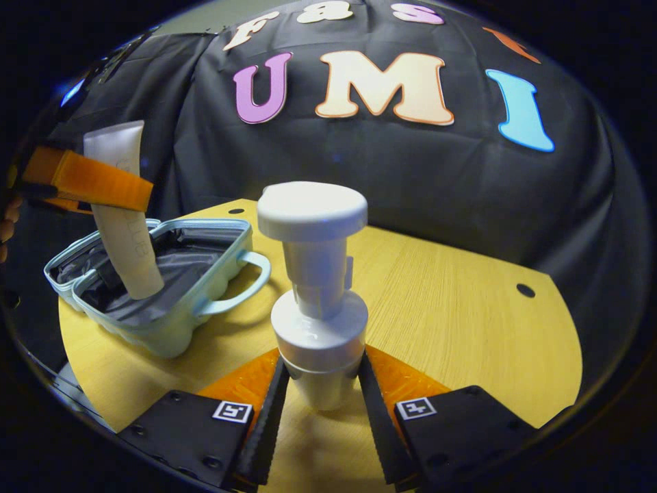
**Question:** The spot at (358,190) or the spot at (404,144): which one is farther away from the camera? Use a full sentence.
**Answer:** As for the spot at (358,190) and the spot at (404,144), the farther away is the spot at (358,190).

**Question:** Range to the spot at (215,318)? Use a full sentence.
**Answer:** The depth of the spot at (215,318) is 27.6cm.

**Question:** I need the actual distance from the spot at (237,335) to the spot at (168,194), not the on-screen one. Use a full sentence.
**Answer:** The distance from the spot at (237,335) to the spot at (168,194) is 103.5cm.

**Question:** How much distance separates the camera from the spot at (436,212)? Use a full sentence.
**Answer:** Measured from the camera, the spot at (436,212) is 52.2cm away.

**Question:** How far is the spot at (237,335) from where the picture was taken? Use a full sentence.
**Answer:** By my estimate, the spot at (237,335) is 25.3cm from the camera.

**Question:** In this picture, how far from the camera is the spot at (168,194)? Use a full sentence.
**Answer:** The distance from the camera to the spot at (168,194) is 88.1cm.

**Question:** What depth does the camera see the spot at (259,134) at? Use a full sentence.
**Answer:** Along the camera's viewing axis, the spot at (259,134) is 64.2cm out.

